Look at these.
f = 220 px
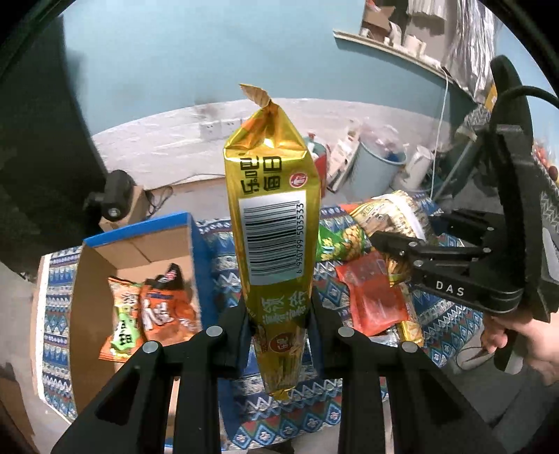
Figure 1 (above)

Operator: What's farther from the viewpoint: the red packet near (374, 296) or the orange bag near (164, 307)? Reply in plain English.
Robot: The red packet is more distant.
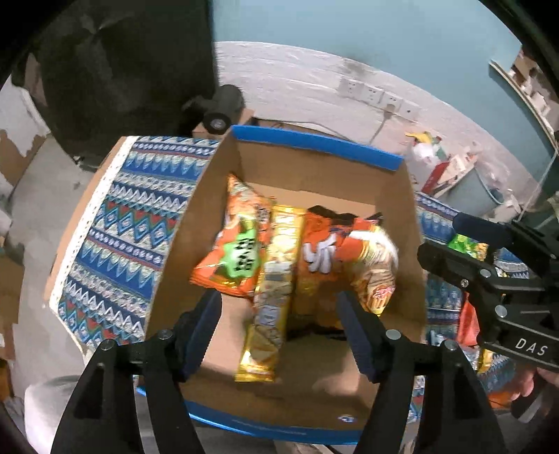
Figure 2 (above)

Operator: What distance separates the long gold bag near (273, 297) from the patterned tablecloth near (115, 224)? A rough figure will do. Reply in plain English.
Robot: ~29cm
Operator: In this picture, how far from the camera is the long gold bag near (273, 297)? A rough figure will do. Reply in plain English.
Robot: About 23cm from the camera.
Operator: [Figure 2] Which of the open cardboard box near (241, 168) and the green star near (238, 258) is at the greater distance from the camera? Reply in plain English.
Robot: The farther one is the open cardboard box.
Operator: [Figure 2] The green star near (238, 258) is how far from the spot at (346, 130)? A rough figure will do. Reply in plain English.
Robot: The distance is about 85cm.
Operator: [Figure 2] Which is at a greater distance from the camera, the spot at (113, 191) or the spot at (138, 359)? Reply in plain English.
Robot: The spot at (113, 191) sits farther back.
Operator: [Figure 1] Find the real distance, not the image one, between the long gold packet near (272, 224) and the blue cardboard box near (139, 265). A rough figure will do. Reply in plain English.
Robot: approx 39cm
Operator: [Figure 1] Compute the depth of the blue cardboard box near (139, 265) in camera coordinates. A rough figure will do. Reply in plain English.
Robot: Roughly 35cm.
